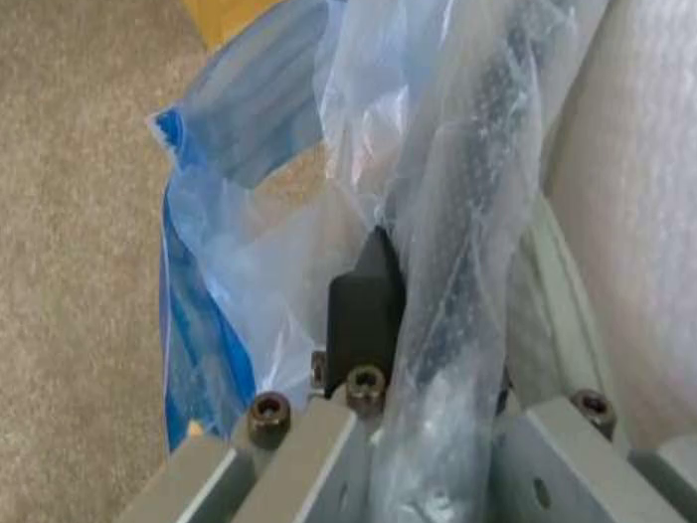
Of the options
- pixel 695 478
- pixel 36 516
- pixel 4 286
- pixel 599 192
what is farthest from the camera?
pixel 4 286

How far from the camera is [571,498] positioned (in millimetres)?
78

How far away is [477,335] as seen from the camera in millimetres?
100

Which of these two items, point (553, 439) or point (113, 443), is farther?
point (113, 443)

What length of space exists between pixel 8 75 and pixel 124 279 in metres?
0.205

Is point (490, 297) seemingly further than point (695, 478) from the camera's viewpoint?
Yes

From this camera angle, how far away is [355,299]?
0.119m

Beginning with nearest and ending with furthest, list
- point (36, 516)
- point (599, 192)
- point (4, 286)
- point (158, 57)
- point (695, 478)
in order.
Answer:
point (695, 478)
point (599, 192)
point (36, 516)
point (4, 286)
point (158, 57)

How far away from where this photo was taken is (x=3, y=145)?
456 millimetres

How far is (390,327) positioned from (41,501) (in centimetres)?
38.8

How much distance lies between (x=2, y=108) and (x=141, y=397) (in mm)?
259

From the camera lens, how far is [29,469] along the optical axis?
0.382 metres

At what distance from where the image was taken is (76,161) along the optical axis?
18.34 inches

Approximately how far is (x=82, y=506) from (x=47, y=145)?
0.845 ft

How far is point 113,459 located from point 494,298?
38.9 centimetres

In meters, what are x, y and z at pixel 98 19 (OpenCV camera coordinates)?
(-0.267, -0.194, 0.516)

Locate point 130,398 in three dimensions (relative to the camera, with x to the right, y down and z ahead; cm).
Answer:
(-18.6, 8.8, 41.2)

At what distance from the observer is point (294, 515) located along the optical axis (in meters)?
0.073

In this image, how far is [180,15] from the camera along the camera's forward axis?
0.537m

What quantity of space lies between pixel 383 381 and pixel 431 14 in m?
0.085

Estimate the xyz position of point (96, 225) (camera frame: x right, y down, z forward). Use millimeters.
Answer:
(-235, -25, 452)

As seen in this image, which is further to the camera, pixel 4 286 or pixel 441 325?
pixel 4 286

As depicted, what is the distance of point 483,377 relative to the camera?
3.88 inches
